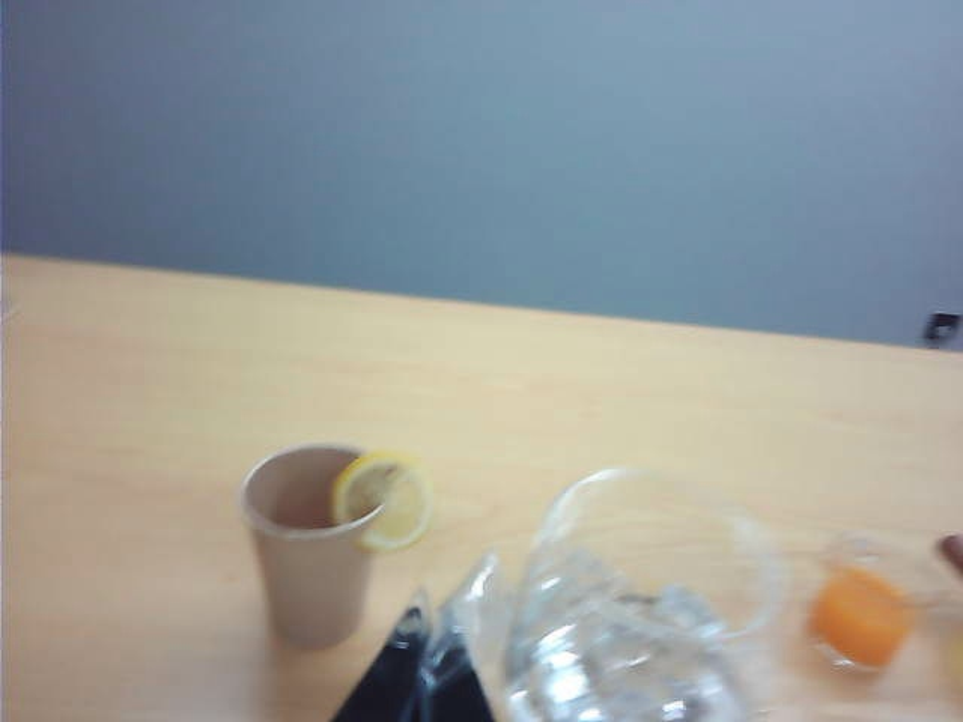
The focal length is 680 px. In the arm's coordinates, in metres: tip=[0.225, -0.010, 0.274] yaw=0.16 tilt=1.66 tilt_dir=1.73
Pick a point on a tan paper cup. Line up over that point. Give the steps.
Tan paper cup: pixel (309, 563)
Spot straight below the gripper: below the image
Error right in the image ≈ -0.069 m
Error up in the image ≈ 0.192 m
Image right, in the arm's axes = (cos(yaw), sin(yaw)) = (cos(0.16), sin(0.16)) = (0.987, 0.159)
Image up, in the arm's axes = (-sin(yaw), cos(yaw)) = (-0.159, 0.987)
Move = error right × image right + error up × image up = -0.069 × (0.987, 0.159) + 0.192 × (-0.159, 0.987) = (-0.099, 0.179) m
Goal = tip + move = (0.225, -0.010) + (-0.099, 0.179) = (0.126, 0.169) m
Length of the move = √((-0.099)² + 0.179²) = 0.205 m
Lined up already (within 0.02 m)? 0.205 ≥ 0.02, so no
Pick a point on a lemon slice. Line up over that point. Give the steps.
Lemon slice: pixel (381, 500)
Spot straight below the gripper: below the image
Error right in the image ≈ -0.038 m
Error up in the image ≈ 0.215 m
Image right, in the arm's axes = (cos(yaw), sin(yaw)) = (cos(0.16), sin(0.16)) = (0.987, 0.159)
Image up, in the arm's axes = (-sin(yaw), cos(yaw)) = (-0.159, 0.987)
Move = error right × image right + error up × image up = -0.038 × (0.987, 0.159) + 0.215 × (-0.159, 0.987) = (-0.072, 0.206) m
Goal = tip + move = (0.225, -0.010) + (-0.072, 0.206) = (0.153, 0.196) m
Length of the move = √((-0.072)² + 0.206²) = 0.218 m
Lined up already (within 0.02 m)? 0.218 ≥ 0.02, so no
